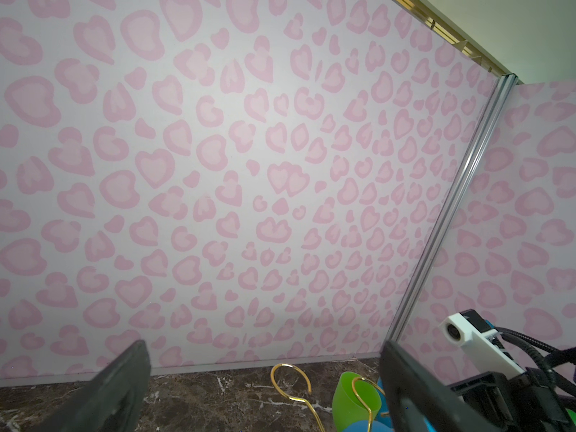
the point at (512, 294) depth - 742 mm
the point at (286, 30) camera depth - 511 mm
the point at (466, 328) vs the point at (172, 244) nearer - the point at (466, 328)
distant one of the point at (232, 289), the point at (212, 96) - the point at (232, 289)
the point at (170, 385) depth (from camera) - 536 mm
